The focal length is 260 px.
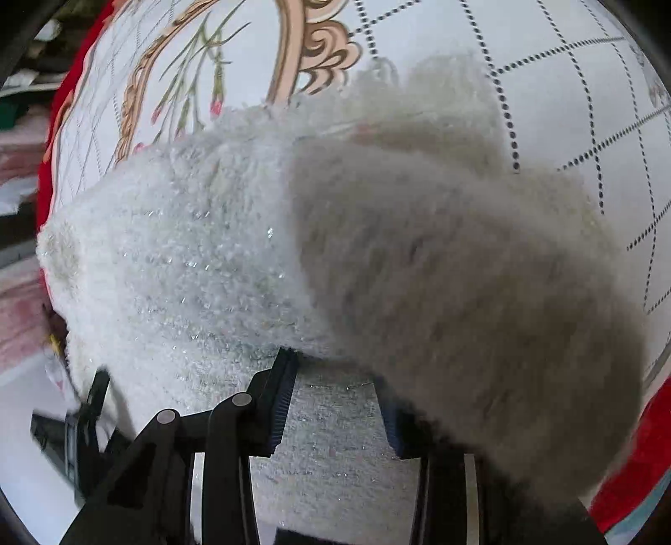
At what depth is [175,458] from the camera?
0.150ft

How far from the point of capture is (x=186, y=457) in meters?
0.050

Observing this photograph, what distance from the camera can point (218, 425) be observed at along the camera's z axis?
0.056 m

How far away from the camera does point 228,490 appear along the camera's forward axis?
0.037 metres

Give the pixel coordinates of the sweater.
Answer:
[189, 260]
